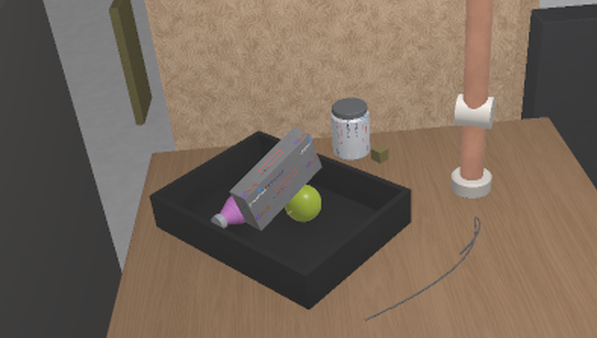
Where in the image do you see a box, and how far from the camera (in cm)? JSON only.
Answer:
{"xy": [276, 178], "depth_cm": 132.9}

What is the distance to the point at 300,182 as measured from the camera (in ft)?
4.542

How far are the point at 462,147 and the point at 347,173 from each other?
229 millimetres

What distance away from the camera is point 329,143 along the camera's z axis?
5.495 ft

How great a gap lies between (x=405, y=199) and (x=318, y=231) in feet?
0.578

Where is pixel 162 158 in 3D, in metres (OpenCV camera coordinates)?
(-0.305, -0.023, 1.681)

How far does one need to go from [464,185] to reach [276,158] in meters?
0.382

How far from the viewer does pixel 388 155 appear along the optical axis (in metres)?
1.591

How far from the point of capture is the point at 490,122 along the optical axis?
4.446 ft

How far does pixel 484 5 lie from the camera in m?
1.233

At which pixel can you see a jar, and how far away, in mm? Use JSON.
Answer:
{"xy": [350, 129], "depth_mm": 1555}

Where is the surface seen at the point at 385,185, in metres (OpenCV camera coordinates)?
(0.167, 0.032, 1.385)

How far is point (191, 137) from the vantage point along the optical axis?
205.4cm

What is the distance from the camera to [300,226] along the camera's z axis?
1413mm

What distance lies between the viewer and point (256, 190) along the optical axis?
4.268 feet
